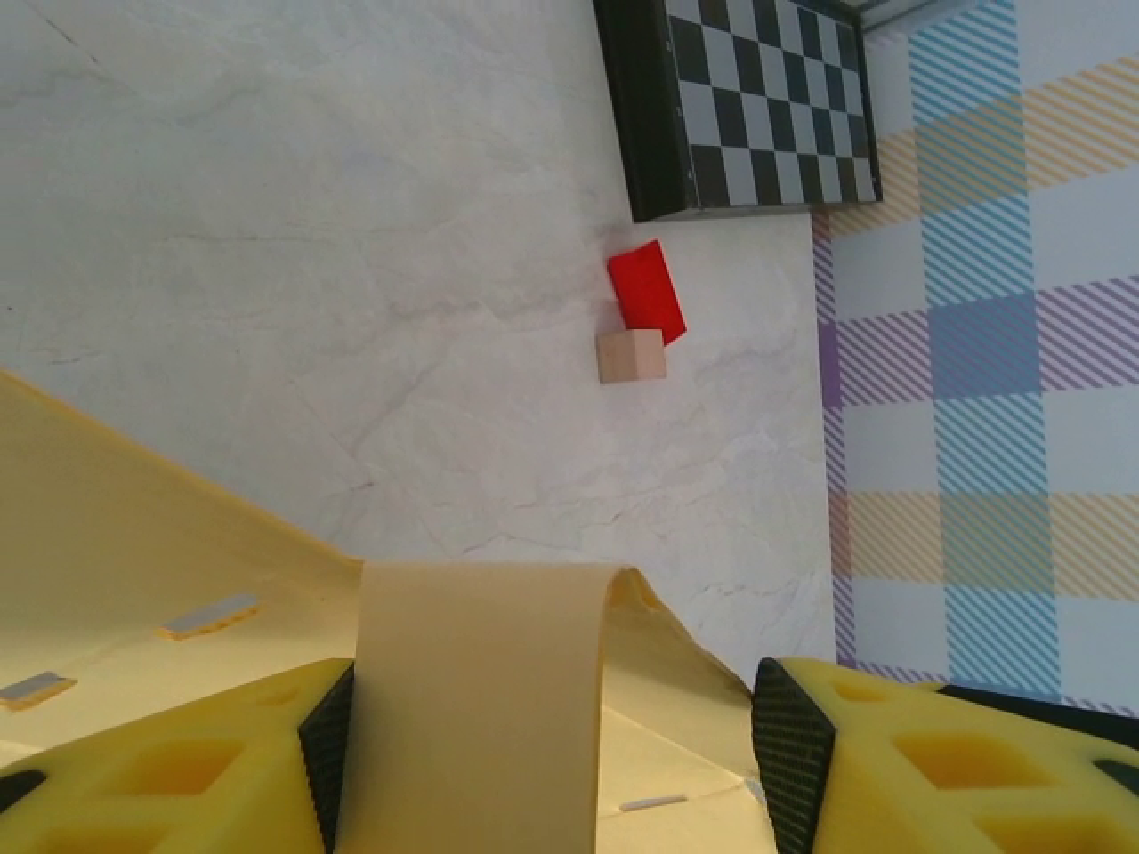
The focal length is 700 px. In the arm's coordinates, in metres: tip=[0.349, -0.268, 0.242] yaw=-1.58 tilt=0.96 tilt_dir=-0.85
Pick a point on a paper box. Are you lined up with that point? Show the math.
Paper box: pixel (472, 712)
Where the gripper would land, going straight down: (100, 586)
Gap right in the picture ≈ -0.020 m, ignoring height (the point only appears right of the landing spot because of the viewpoint)
Gap up in the picture ≈ 0.002 m
Picture right, in the arm's axes = (cos(yaw), sin(yaw)) = (cos(-1.58), sin(-1.58)) = (-0.009, -1.000)
Picture up, in the arm's axes = (-sin(yaw), cos(yaw)) = (1.000, -0.009)
Move = gap right · picture right + gap up · picture up = -0.020 · (-0.009, -1.000) + 0.002 · (1.000, -0.009) = (0.002, 0.020) m
Target = tip + move = (0.349, -0.268) + (0.002, 0.020) = (0.351, -0.248) m
Distance to move = √(0.002² + 0.020²) = 0.02010 m
Lined up (within 0.02 m)? 0.02010 ≥ 0.02, so no
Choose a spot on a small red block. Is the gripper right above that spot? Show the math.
Small red block: pixel (643, 289)
Where the gripper would land, going straight down: (100, 586)
Gap right in the picture ≈ 0.277 m
Gap up in the picture ≈ 0.164 m
Picture right, in the arm's axes = (cos(yaw), sin(yaw)) = (cos(-1.58), sin(-1.58)) = (-0.009, -1.000)
Picture up, in the arm's axes = (-sin(yaw), cos(yaw)) = (1.000, -0.009)
Move = gap right · picture right + gap up · picture up = 0.277 · (-0.009, -1.000) + 0.164 · (1.000, -0.009) = (0.162, -0.278) m
Target = tip + move = (0.349, -0.268) + (0.162, -0.278) = (0.511, -0.546) m
Distance to move = √(0.162² + (-0.278)²) = 0.322 m
Lined up (within 0.02 m)? 0.322 ≥ 0.02, so no
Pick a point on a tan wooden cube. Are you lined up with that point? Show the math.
Tan wooden cube: pixel (629, 356)
Where the gripper would land, going straight down: (100, 586)
Gap right in the picture ≈ 0.256 m
Gap up in the picture ≈ 0.116 m
Picture right, in the arm's axes = (cos(yaw), sin(yaw)) = (cos(-1.58), sin(-1.58)) = (-0.009, -1.000)
Picture up, in the arm's axes = (-sin(yaw), cos(yaw)) = (1.000, -0.009)
Move = gap right · picture right + gap up · picture up = 0.256 · (-0.009, -1.000) + 0.116 · (1.000, -0.009) = (0.114, -0.257) m
Target = tip + move = (0.349, -0.268) + (0.114, -0.257) = (0.463, -0.525) m
Distance to move = √(0.114² + (-0.257)²) = 0.281 m
Lined up (within 0.02 m)? 0.281 ≥ 0.02, so no
